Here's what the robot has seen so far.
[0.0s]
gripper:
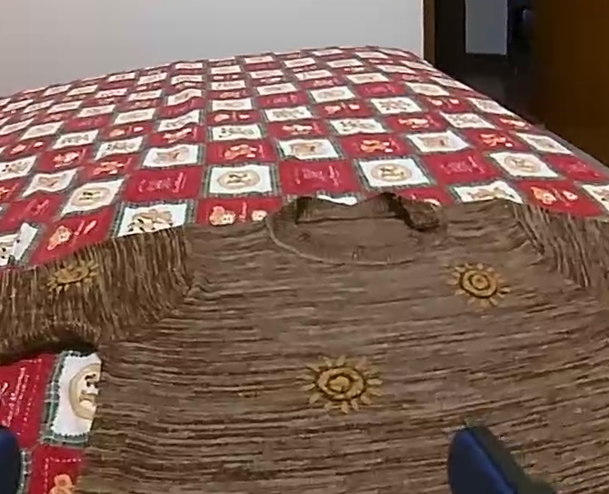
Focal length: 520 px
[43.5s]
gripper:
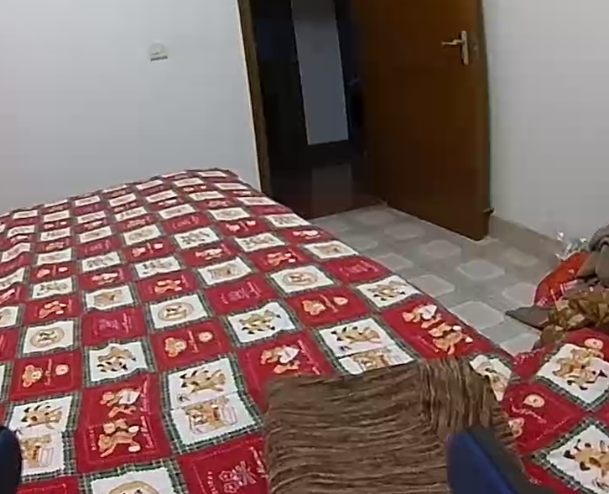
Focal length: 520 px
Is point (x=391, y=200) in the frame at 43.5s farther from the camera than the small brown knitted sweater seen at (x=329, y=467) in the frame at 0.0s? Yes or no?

yes

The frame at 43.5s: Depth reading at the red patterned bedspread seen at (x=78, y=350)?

623 mm

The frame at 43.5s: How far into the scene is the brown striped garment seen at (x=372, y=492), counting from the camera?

341 mm

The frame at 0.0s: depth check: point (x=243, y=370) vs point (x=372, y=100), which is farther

point (x=372, y=100)

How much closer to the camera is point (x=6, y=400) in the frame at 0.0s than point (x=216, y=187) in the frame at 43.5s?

1051 mm

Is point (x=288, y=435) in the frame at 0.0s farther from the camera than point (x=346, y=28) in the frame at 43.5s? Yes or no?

no

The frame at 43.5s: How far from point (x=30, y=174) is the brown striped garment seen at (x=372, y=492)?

2259 mm

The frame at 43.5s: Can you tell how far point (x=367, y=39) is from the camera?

2847 mm

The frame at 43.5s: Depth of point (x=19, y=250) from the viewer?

1012 mm

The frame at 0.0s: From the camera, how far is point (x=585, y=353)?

339 mm

